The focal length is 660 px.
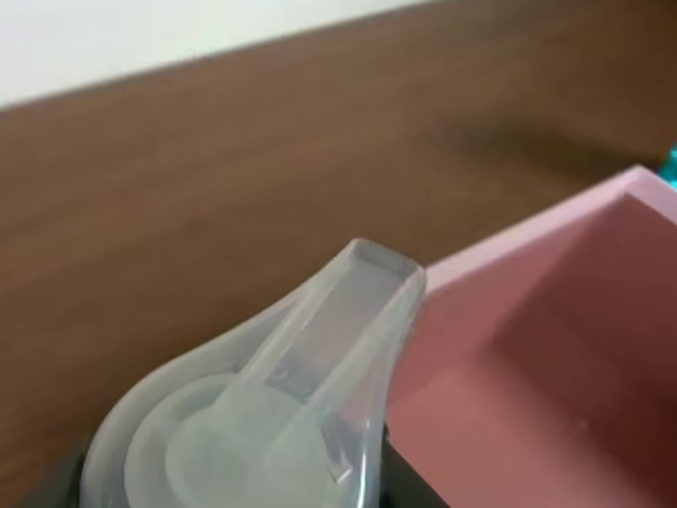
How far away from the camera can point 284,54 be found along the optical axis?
515 mm

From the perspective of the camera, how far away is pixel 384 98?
0.49 m

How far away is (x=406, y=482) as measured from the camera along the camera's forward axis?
79 mm

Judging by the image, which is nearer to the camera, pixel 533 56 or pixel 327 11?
pixel 327 11

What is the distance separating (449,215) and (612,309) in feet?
0.38

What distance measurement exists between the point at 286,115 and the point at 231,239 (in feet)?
0.44

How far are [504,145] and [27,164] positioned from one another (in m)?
0.32

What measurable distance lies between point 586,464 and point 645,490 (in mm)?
24

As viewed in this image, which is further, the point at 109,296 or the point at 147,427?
the point at 109,296

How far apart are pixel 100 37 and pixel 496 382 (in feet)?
1.04

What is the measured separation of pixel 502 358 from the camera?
1.086ft

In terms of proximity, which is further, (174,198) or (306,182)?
(306,182)

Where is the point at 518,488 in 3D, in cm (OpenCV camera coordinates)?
(7.1, 9.5, 28.4)

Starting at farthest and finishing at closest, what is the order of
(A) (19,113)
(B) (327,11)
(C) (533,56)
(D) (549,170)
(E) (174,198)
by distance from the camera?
(C) (533,56) > (B) (327,11) > (D) (549,170) > (A) (19,113) > (E) (174,198)

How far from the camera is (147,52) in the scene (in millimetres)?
449

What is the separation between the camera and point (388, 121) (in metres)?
0.47

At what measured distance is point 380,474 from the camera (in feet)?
0.27

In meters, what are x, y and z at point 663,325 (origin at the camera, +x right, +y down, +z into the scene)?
(0.137, 0.030, 0.308)

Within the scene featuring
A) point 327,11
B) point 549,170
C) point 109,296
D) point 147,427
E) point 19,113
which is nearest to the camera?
point 147,427

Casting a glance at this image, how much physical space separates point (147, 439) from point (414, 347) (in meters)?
0.19

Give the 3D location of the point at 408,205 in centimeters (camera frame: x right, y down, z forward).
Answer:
(4.1, -3.0, 40.8)

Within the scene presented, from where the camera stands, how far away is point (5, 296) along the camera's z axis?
29.4 centimetres

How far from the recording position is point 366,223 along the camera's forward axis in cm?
38.7
